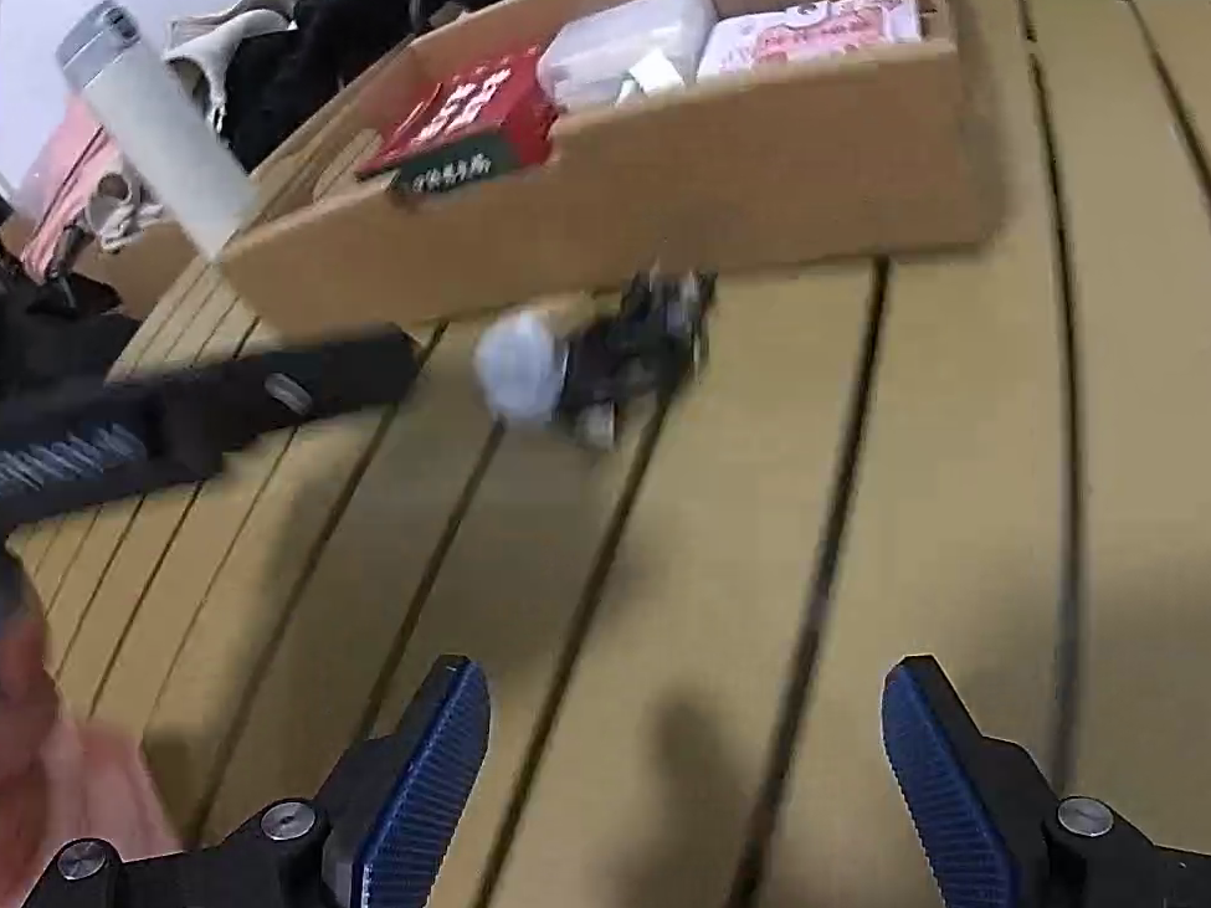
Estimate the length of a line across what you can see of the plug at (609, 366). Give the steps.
True size ≈ 6.9 cm
Opposite edges: (485, 401), (700, 342)
Apparent size = √((700 − 485)² + (401 − 342)²) = 223 px
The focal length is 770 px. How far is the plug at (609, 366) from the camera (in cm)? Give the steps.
Distance = focal length × true size ÷ apparent size = 770 × 6.9 ÷ 223 = 23.8 cm
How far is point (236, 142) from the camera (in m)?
0.614
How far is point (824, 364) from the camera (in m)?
0.212
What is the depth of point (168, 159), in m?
0.398
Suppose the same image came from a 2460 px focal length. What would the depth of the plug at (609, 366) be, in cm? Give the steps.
Distance = focal length × true size ÷ apparent size = 2460 × 6.9 ÷ 223 = 76.1 cm
